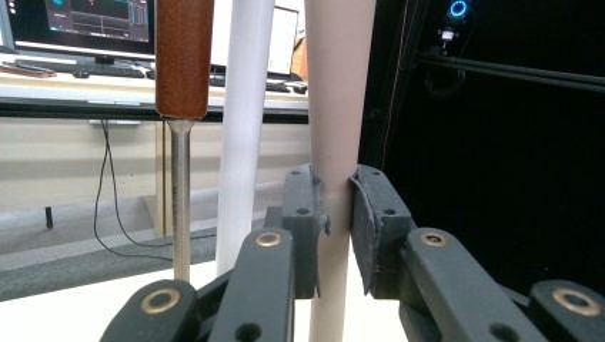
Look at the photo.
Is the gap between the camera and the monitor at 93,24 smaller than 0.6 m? no
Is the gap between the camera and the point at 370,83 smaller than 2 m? yes
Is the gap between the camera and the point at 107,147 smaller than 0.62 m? no
